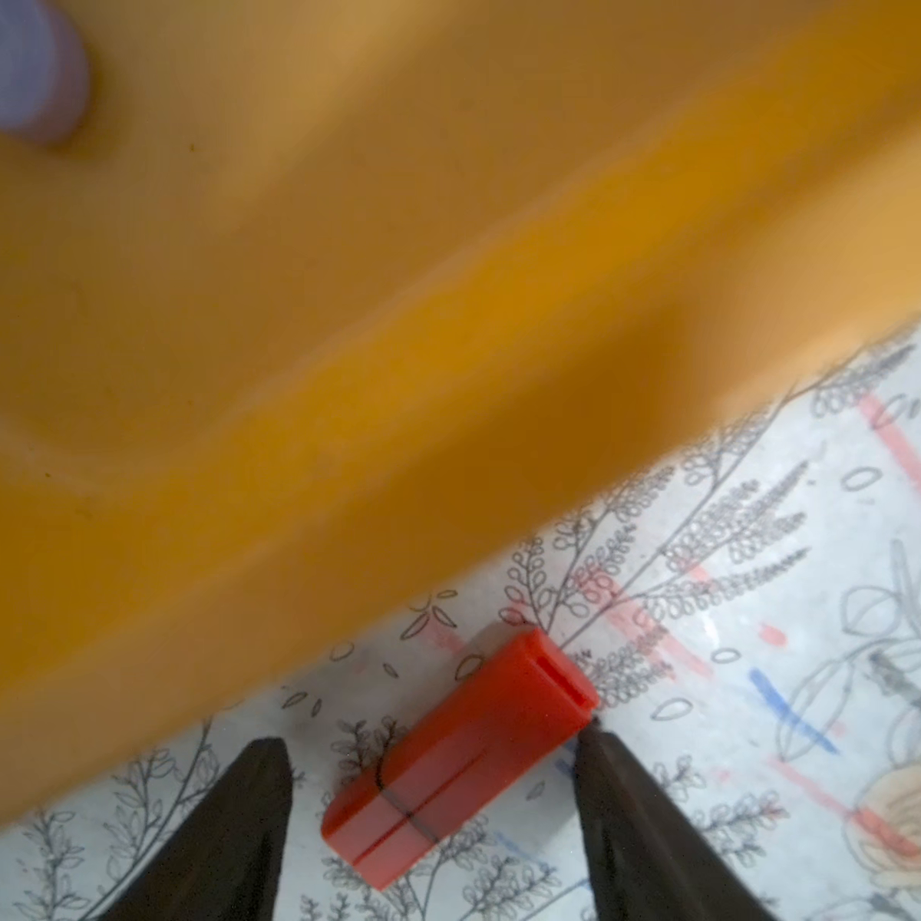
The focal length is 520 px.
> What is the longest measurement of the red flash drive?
I make the red flash drive about 2.2 in.
